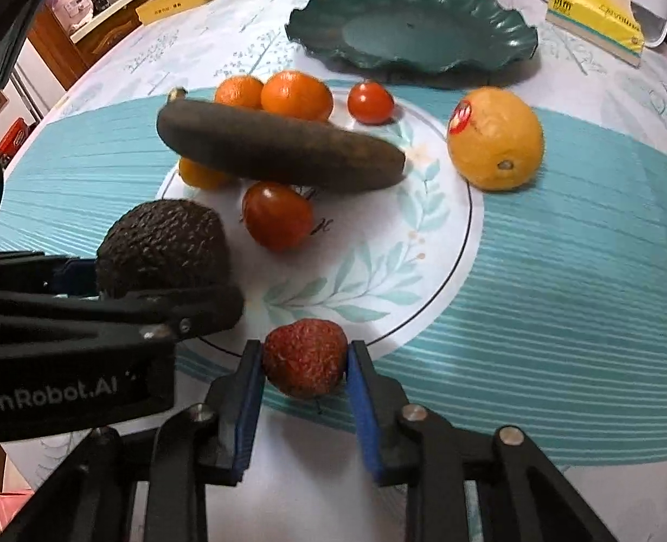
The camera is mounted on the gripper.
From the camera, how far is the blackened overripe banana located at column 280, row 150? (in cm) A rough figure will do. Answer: 15
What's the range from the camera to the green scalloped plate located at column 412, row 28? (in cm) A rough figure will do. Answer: 25
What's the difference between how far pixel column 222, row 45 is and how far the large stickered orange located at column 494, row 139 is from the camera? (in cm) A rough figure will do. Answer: 18
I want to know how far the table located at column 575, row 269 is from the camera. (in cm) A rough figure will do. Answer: 14
